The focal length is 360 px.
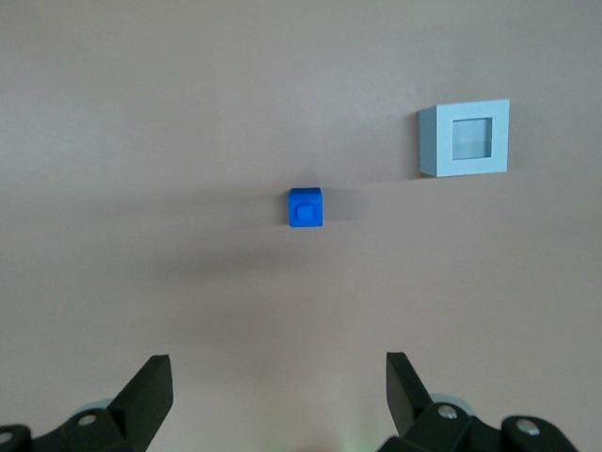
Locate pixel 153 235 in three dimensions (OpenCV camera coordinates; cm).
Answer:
(-24.2, 1.5, 57.8)

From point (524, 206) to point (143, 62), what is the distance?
23.93 inches

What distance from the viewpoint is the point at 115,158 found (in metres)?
0.552

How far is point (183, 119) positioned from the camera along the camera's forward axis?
1.760ft

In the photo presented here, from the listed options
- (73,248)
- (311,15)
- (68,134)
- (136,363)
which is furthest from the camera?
(136,363)

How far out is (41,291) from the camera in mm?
605

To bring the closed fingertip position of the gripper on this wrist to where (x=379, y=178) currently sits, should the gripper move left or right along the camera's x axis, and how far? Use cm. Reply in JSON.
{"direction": "right", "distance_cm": 12.2}

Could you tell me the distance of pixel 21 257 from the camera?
1.943ft

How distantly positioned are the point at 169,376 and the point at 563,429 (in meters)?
0.780

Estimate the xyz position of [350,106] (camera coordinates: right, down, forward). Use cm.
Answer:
(6.6, -17.4, 52.8)

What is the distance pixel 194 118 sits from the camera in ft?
1.759

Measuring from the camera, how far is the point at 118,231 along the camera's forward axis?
57.8cm

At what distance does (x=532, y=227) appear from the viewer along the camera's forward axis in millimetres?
559

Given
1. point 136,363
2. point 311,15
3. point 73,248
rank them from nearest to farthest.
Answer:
point 311,15 < point 73,248 < point 136,363

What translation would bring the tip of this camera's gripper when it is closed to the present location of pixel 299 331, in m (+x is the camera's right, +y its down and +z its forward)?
(0.000, 0.124, 0.454)

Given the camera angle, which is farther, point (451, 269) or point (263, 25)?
point (451, 269)

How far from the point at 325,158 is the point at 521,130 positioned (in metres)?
0.290

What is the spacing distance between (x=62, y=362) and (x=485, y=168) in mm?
753

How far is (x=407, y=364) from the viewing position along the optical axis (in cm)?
12.4

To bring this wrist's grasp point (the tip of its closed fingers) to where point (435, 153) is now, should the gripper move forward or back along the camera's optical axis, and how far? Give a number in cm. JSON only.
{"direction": "forward", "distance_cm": 31.6}

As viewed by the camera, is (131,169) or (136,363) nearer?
(131,169)

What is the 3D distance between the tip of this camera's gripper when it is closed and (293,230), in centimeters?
41.9

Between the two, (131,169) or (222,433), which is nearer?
(131,169)

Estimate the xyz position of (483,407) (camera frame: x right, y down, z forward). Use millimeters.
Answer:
(316, 319, 634)

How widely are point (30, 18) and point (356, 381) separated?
74.9 cm

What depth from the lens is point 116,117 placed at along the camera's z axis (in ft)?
1.765

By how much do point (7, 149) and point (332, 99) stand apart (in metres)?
0.502
